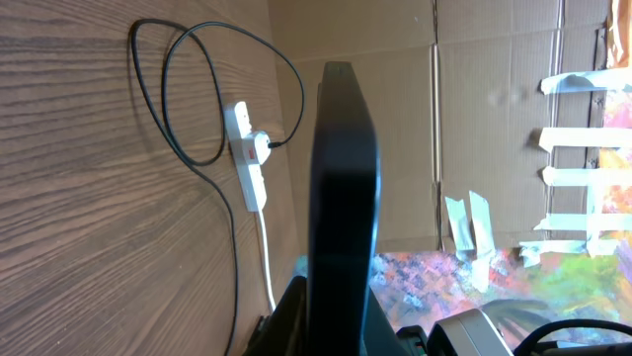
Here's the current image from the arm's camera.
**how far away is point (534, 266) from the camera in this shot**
961 millimeters

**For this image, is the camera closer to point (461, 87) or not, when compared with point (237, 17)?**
no

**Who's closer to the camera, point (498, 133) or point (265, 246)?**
point (265, 246)

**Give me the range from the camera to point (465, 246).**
972 millimeters

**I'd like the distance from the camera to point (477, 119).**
878 millimeters

